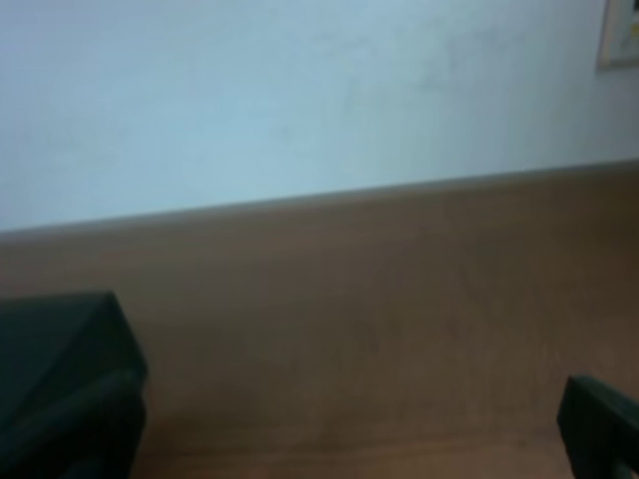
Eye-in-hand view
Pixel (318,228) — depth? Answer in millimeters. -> 545 millimeters
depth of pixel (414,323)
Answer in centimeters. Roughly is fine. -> 36 centimeters
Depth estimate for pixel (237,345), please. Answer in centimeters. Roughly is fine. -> 38 centimeters
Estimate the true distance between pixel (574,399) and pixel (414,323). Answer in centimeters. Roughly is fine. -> 28 centimeters
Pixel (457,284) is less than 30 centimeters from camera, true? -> no
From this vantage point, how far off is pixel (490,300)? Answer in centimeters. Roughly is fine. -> 37 centimeters
